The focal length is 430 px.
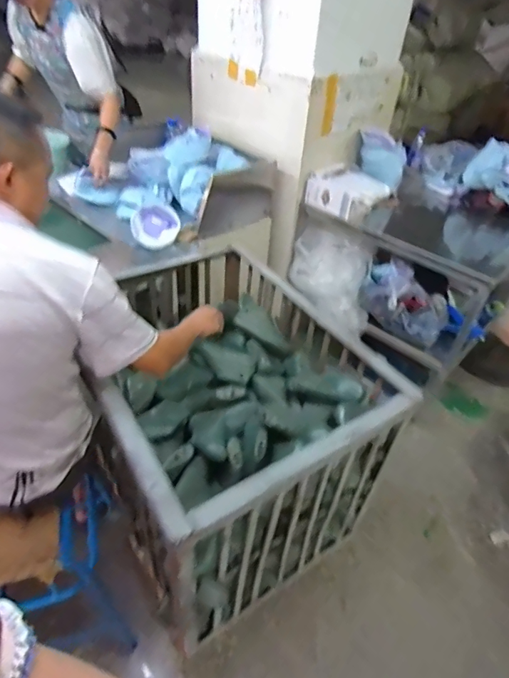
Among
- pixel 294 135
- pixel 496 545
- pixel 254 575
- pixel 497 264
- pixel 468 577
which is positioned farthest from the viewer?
pixel 497 264

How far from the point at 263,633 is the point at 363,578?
36.1 cm

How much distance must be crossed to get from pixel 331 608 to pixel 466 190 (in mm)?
1789

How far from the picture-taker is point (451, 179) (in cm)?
200.1

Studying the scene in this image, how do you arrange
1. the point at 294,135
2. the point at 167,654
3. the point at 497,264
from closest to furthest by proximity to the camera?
1. the point at 167,654
2. the point at 294,135
3. the point at 497,264

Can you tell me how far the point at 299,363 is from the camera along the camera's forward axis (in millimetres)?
1245

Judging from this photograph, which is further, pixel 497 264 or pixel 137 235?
pixel 497 264

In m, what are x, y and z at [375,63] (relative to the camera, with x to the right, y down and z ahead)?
(0.484, -1.103, 1.733)

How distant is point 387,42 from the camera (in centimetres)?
173.2

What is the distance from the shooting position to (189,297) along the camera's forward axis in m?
1.54

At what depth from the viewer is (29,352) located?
768mm

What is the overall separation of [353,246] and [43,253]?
4.389 feet

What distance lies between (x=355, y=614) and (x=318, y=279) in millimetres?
1234

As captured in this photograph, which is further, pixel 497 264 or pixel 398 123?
pixel 398 123

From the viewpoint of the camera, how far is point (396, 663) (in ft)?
3.95

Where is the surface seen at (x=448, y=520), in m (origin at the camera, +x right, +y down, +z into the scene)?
(0.702, 0.658, 1.564)

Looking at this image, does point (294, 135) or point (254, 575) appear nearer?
point (254, 575)

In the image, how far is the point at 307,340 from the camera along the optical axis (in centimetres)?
122.8

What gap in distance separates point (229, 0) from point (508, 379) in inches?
85.28

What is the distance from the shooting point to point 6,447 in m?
0.85

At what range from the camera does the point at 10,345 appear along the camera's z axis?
2.442 feet

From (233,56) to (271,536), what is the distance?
174.8 cm

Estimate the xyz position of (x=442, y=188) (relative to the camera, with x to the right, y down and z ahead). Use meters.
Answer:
(0.876, -0.703, 2.020)
